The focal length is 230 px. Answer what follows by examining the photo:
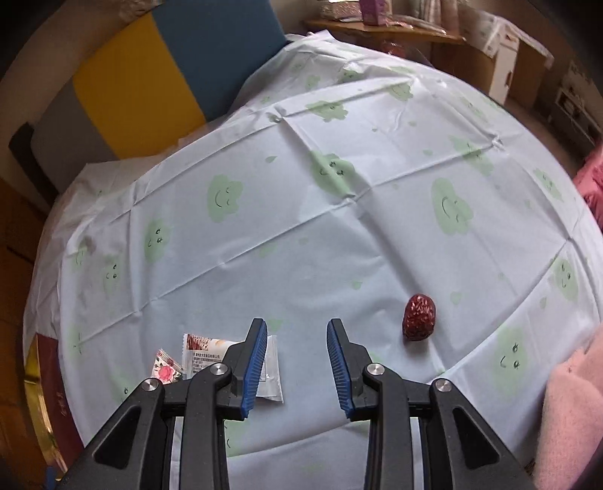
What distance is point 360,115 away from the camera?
24.4cm

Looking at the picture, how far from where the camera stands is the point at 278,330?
171 millimetres

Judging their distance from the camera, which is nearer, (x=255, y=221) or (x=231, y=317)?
(x=231, y=317)

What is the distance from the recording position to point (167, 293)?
8.10 inches

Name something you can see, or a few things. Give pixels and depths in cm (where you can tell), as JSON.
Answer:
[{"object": "white packet", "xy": [203, 352], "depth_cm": 16.8}, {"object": "floral candy", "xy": [166, 368], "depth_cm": 16.8}, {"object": "pink sleeve", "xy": [572, 407]}, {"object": "wrinkled red date", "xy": [419, 317], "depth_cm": 13.3}, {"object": "wooden shelf", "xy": [377, 31]}]

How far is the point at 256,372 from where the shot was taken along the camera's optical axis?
0.270 feet

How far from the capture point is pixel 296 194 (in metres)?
0.216

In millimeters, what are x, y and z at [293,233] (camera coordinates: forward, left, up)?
(201, 2, 26)

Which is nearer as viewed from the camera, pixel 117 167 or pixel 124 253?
pixel 124 253

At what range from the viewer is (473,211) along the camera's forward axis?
0.555 feet

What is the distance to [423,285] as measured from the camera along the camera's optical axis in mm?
158

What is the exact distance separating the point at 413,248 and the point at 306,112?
0.228 metres

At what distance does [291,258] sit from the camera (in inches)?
7.56

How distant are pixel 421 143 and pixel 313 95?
178 mm

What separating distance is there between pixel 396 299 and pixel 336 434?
0.109 meters

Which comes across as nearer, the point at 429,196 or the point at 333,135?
the point at 429,196

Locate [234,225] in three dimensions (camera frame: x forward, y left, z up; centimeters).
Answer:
(21.8, 6.0, 3.7)

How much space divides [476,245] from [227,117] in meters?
0.777
